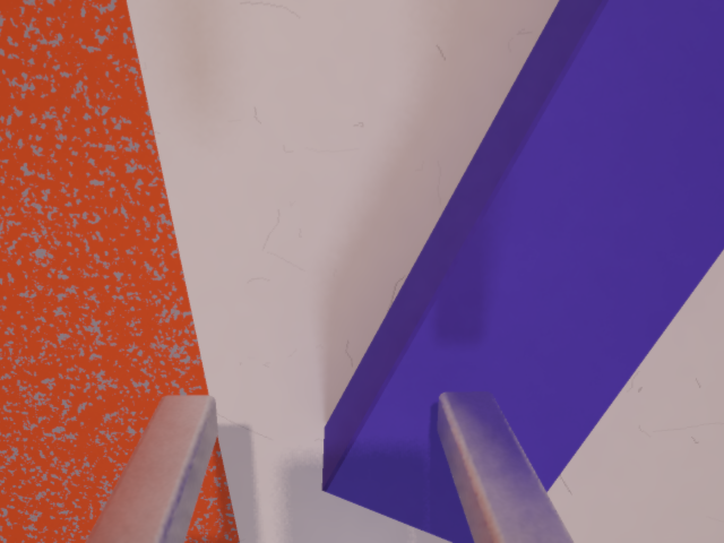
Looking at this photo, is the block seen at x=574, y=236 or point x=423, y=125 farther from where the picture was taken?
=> Point x=423, y=125
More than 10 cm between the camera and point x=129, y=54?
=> Yes
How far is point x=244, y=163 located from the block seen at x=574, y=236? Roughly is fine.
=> 8 cm
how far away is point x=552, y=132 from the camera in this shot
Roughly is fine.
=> 12 cm
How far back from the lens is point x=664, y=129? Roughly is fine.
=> 12 cm
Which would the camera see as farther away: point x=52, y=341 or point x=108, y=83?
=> Point x=52, y=341
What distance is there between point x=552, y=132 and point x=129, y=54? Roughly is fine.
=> 10 cm
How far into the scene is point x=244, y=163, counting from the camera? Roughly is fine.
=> 14 cm
